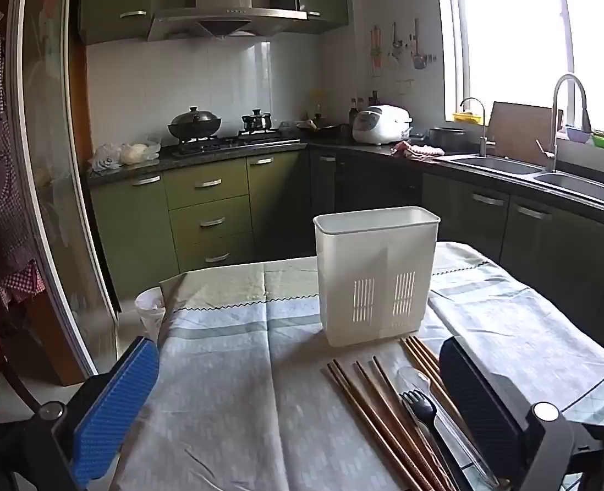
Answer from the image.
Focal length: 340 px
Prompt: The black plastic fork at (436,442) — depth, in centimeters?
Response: The black plastic fork at (436,442) sits about 26.8 cm away.

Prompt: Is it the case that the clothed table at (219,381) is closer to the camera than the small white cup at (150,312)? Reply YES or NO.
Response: YES.

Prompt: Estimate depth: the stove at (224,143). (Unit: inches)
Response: I'd say 77.5 in.

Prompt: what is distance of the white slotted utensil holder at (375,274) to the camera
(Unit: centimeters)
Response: It's 38.3 cm away.

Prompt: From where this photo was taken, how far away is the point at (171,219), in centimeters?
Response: Somewhere near 174.7 cm.

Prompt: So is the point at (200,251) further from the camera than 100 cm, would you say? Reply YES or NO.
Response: YES.

